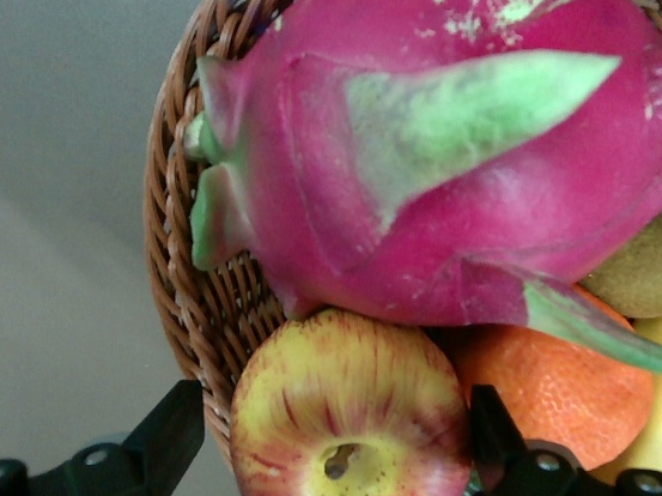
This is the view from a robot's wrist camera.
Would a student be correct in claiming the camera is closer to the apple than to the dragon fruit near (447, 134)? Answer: No
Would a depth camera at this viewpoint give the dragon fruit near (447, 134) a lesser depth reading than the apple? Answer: Yes
